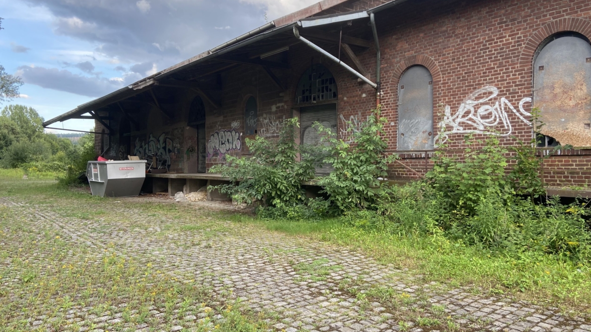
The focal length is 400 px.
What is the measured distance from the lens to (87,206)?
11.8 m

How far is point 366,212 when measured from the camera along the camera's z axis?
7597 millimetres

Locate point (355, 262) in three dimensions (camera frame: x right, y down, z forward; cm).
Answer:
(79, 126, 530)

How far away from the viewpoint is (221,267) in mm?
5102

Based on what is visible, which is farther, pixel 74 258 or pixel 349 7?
pixel 349 7

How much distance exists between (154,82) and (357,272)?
10325 mm

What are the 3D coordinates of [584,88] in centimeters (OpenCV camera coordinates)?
(474, -127, 662)

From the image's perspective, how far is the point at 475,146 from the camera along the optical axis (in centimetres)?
768

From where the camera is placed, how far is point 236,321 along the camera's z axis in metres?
3.34

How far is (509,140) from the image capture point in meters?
7.32

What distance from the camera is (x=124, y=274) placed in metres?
4.76

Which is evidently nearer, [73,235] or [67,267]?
[67,267]

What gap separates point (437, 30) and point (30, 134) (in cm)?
5963

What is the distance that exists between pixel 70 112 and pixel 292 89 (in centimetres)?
1254

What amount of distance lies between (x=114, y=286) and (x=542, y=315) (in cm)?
414

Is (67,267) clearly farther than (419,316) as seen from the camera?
Yes

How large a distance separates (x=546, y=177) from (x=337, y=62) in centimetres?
481

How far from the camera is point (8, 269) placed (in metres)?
5.06

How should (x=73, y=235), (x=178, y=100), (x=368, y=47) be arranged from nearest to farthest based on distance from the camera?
(x=73, y=235), (x=368, y=47), (x=178, y=100)

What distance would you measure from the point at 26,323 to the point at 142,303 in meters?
0.91

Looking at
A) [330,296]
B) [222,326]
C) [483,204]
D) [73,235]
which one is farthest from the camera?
[73,235]

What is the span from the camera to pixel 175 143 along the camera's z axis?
17503mm

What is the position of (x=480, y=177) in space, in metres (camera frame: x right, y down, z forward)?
(2.86, 0.18, 6.26)
